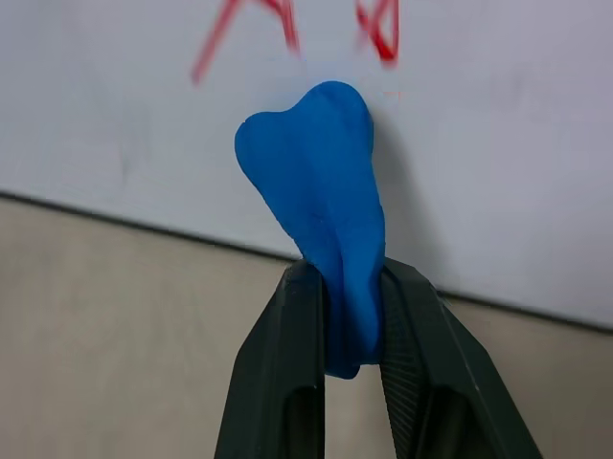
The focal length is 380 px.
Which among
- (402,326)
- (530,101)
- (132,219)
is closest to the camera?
(402,326)

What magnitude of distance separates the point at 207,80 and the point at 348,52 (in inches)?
1.65

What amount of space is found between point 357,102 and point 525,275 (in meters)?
0.08

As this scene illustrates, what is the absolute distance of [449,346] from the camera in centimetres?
6.4

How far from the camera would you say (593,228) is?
0.11 metres

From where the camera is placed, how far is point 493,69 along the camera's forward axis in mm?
93

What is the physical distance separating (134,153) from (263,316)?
0.09 metres

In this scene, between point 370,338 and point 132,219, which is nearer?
point 370,338

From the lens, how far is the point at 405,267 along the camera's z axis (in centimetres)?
8.6

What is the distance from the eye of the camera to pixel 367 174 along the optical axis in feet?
0.31

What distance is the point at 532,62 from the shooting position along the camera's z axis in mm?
91

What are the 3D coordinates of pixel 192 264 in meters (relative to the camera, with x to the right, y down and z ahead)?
(-0.042, 0.014, 0.146)

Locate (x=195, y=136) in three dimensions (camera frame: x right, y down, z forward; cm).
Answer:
(-3.4, -3.0, 12.1)

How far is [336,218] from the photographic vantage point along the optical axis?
9.2cm

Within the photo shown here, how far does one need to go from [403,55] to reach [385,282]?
0.196ft

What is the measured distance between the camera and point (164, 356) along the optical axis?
146 millimetres

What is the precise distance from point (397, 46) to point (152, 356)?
0.14 meters

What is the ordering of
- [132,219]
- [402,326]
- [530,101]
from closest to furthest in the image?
[402,326], [530,101], [132,219]

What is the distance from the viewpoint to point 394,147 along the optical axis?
0.11m

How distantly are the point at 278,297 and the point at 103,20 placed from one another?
3.64 inches

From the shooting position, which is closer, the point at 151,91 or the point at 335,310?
the point at 335,310

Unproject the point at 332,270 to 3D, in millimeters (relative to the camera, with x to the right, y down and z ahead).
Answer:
(7, 9, 85)

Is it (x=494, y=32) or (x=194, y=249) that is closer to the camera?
(x=494, y=32)
